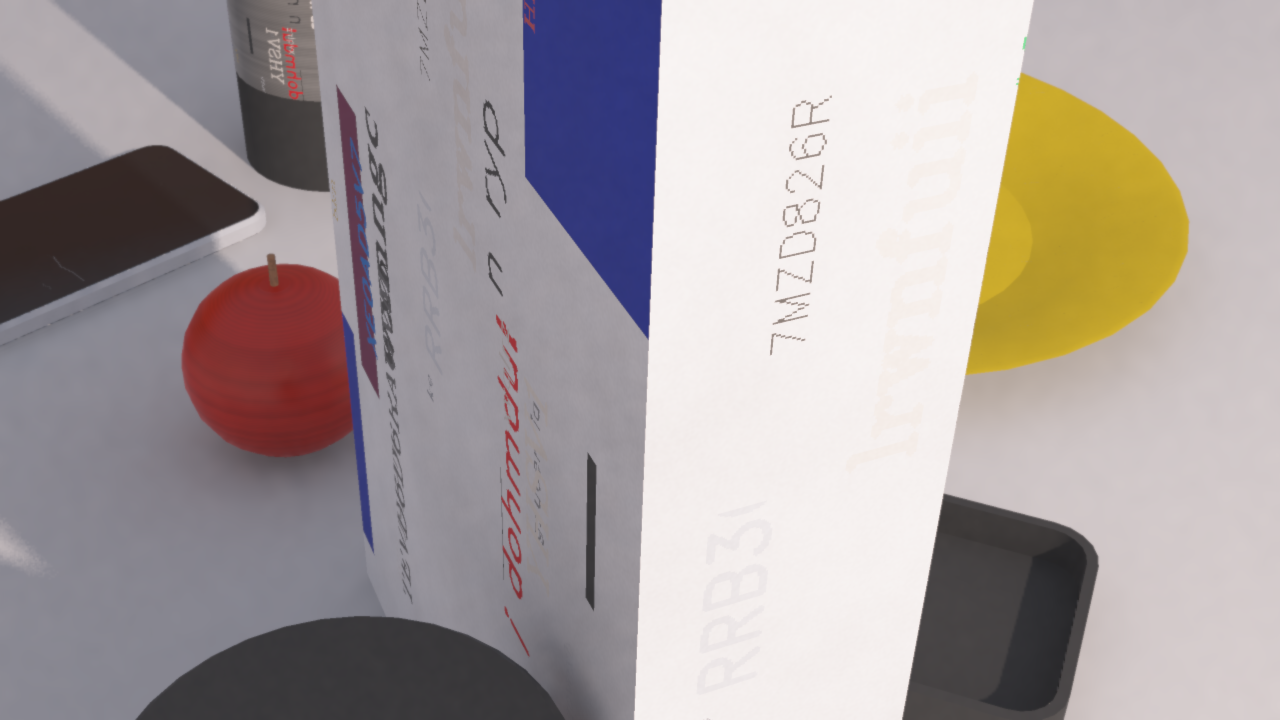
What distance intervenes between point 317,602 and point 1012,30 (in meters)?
0.307

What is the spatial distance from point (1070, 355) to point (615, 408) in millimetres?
369

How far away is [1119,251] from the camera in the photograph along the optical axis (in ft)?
1.956

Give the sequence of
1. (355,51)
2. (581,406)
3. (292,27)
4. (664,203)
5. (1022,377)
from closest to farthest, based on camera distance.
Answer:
(664,203) → (581,406) → (355,51) → (1022,377) → (292,27)

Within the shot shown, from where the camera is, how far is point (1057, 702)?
417 mm

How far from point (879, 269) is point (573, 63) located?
5.0 centimetres

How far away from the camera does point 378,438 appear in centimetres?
40.6

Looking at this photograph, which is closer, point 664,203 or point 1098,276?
point 664,203

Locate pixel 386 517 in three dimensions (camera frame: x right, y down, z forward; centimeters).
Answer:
(-6.6, 4.1, 42.0)

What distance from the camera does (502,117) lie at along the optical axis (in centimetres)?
25.1

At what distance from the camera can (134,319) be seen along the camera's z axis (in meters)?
0.568

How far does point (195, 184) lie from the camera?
0.628m

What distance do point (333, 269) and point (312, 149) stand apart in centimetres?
6.1

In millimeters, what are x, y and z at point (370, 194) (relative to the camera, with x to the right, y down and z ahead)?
(-58, -36, 352)

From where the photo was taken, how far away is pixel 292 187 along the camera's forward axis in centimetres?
64.4

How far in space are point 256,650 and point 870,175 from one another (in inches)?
5.40

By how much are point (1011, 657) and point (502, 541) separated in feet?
0.630

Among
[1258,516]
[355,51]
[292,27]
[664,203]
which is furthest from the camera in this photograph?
[292,27]

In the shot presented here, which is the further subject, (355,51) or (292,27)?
(292,27)

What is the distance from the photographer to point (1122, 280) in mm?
577

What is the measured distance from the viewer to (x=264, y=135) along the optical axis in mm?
637

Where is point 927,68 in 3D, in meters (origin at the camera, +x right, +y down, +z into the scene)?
(0.037, -0.037, 0.207)

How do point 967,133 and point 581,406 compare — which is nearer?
point 967,133
